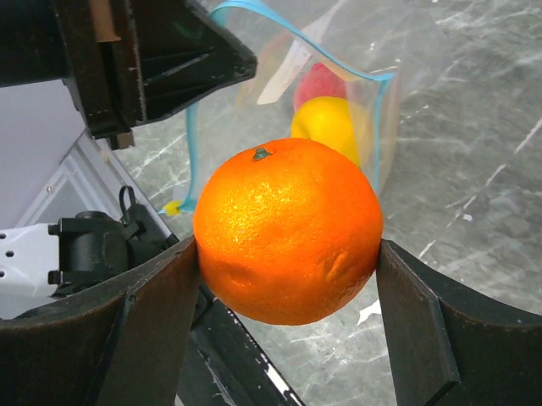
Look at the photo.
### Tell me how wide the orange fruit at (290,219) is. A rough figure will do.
3 in

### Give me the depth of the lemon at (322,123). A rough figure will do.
13 in

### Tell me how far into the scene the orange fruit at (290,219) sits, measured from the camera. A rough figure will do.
5 in

